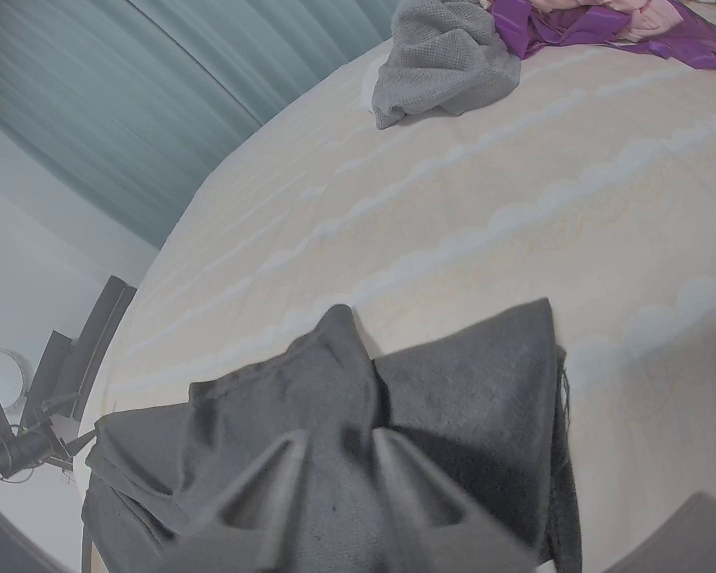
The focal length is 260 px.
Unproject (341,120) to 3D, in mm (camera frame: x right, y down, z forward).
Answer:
(-21, -256, 361)

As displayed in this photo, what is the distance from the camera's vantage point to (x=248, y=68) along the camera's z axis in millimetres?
1012

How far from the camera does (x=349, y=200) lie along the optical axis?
0.703 ft

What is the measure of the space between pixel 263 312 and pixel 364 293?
0.094 meters

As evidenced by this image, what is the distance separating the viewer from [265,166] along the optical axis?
471 millimetres

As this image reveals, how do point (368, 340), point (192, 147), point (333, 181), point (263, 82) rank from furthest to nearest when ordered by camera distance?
point (192, 147) > point (263, 82) > point (333, 181) > point (368, 340)

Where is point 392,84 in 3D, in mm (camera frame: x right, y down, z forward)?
(40, -209, 231)

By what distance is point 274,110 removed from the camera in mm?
1203

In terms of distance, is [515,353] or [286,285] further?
[286,285]

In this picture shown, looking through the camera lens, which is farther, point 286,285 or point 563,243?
point 286,285

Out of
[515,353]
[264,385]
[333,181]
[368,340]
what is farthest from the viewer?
[333,181]

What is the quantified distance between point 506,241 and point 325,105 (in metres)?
0.557

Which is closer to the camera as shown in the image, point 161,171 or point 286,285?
point 286,285

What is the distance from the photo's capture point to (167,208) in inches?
68.41

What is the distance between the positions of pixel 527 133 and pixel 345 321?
0.574ft

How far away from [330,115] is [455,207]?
1.298ft

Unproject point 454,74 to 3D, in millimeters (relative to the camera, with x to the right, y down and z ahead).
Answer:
(87, -184, 183)

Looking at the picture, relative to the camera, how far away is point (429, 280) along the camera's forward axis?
0.131m

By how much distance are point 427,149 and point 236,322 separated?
0.714ft

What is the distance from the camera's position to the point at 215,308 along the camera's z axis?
0.253m

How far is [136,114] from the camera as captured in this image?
42.89 inches

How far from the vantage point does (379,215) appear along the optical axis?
181 mm

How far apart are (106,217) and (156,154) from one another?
42.39 inches
